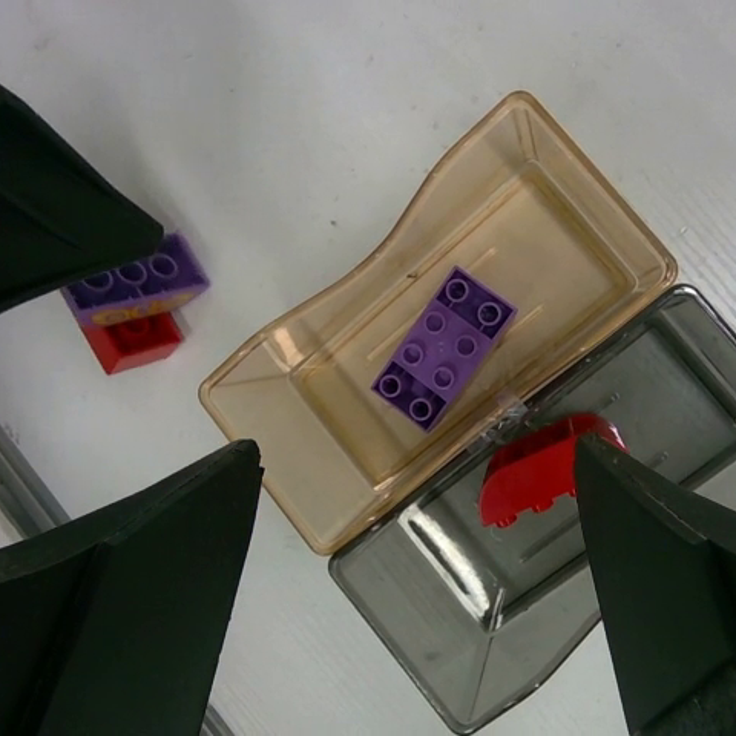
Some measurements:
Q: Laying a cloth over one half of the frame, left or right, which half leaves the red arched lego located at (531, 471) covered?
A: Right
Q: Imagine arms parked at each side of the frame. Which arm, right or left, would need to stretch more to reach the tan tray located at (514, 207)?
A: Left
